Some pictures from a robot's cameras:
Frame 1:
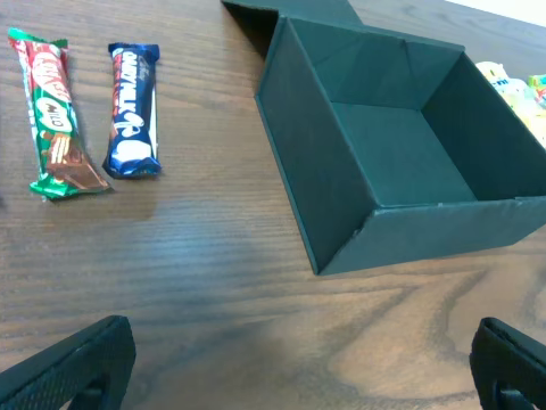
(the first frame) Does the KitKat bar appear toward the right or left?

left

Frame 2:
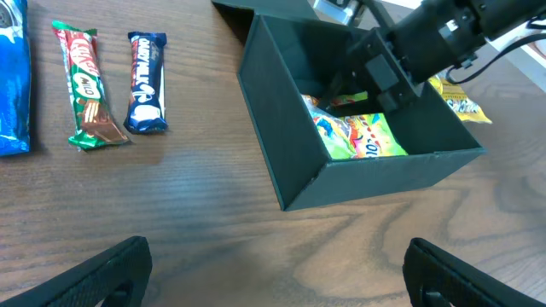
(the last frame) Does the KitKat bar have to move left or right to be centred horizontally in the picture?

right

